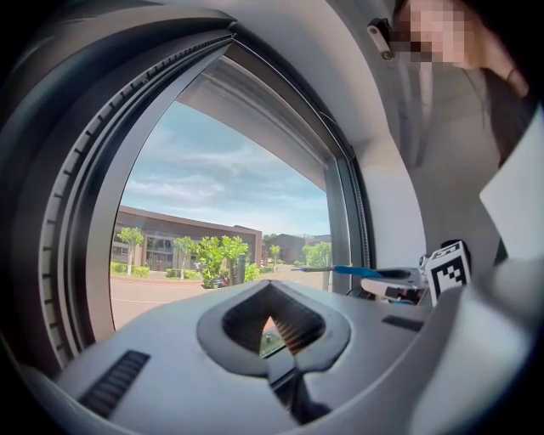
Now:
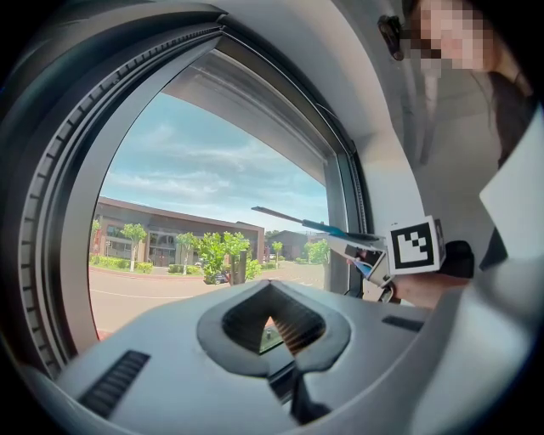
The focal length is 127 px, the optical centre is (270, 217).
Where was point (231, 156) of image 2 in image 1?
[229, 160]
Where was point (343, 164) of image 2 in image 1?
[343, 168]
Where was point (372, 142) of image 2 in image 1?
[370, 146]
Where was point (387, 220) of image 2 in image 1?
[386, 223]
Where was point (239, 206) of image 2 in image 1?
[235, 210]
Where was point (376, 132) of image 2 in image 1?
[374, 137]
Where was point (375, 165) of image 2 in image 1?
[373, 169]
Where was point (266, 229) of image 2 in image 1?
[264, 233]
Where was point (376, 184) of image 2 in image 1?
[374, 189]
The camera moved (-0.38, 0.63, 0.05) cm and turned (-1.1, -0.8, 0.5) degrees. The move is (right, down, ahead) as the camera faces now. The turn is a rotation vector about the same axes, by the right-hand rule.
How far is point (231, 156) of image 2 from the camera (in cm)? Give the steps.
In image 1: (229, 160)
Lens distortion: small
With the camera's turn undone = (229, 160) rotated by (1.1, 0.8, -0.5) degrees = (230, 158)
Parallax in y = 158 - 156 = 2 px, too small to triangulate
Depth ≈ 36.3 cm
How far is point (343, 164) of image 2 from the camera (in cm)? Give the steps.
In image 1: (343, 168)
Lens distortion: too large to triangulate
Depth ≈ 62.3 cm
